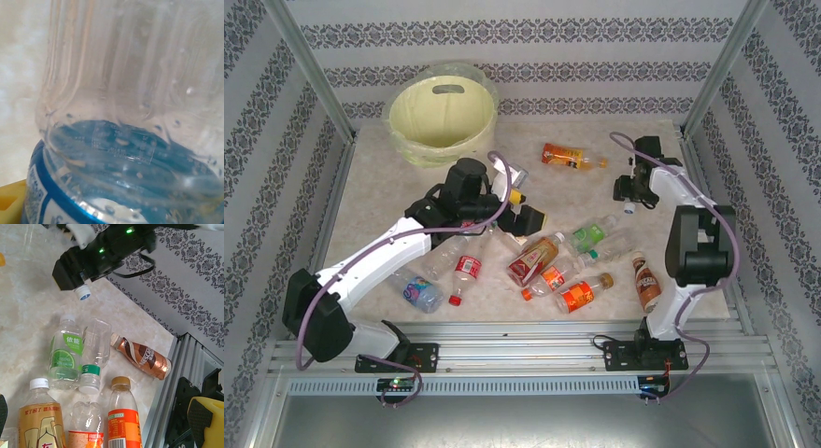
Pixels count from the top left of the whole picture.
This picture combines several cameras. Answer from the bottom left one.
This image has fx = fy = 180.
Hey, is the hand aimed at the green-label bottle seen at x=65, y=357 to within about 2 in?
no
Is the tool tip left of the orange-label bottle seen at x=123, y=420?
yes
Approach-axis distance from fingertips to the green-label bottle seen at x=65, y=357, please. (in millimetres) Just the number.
211
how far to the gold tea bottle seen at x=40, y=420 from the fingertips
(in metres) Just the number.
0.193
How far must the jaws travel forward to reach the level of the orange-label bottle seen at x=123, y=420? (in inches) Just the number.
6.0
